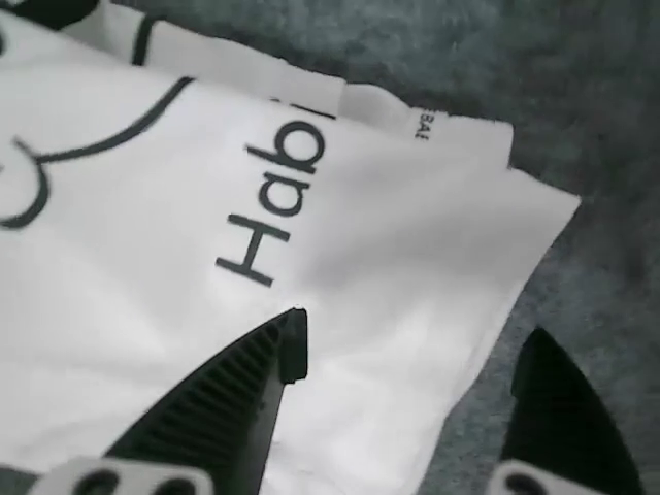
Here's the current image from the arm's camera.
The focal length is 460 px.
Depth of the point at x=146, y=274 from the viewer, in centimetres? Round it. 15cm.
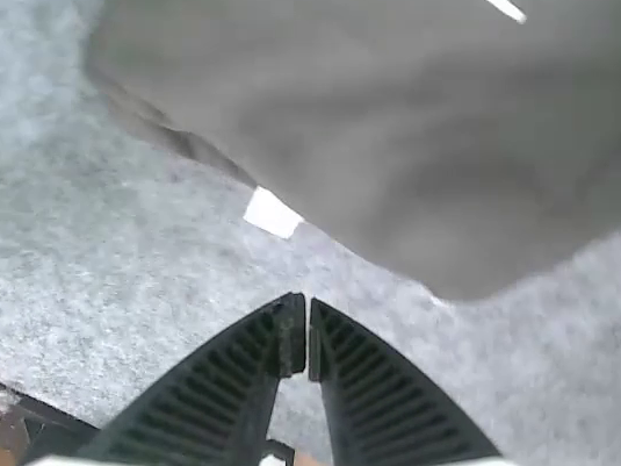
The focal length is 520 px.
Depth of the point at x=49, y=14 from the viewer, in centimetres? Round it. 18cm.
